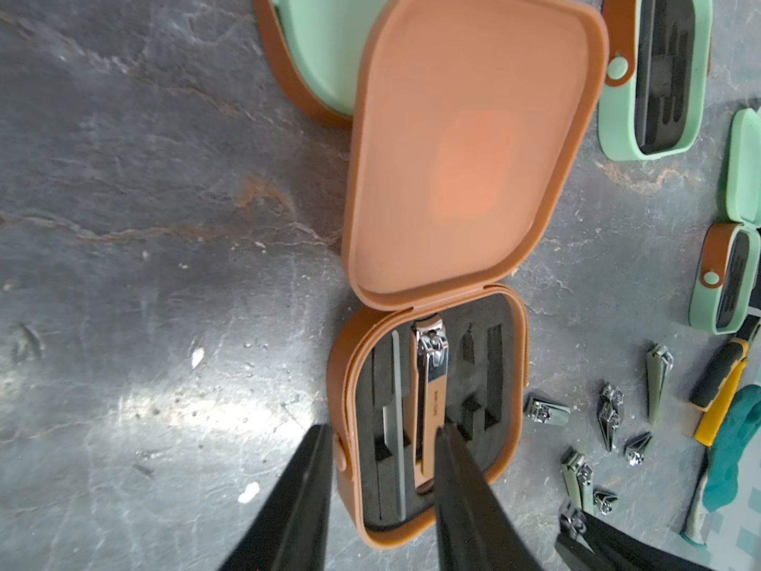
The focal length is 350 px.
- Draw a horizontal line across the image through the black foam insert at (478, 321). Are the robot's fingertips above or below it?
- Below.
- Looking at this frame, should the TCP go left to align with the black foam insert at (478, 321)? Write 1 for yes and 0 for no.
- 0
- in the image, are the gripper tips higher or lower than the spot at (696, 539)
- Higher.
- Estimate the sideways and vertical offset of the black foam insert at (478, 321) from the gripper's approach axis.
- 0.050 m right, 0.022 m down.
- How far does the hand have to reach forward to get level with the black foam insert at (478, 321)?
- 0.079 m.
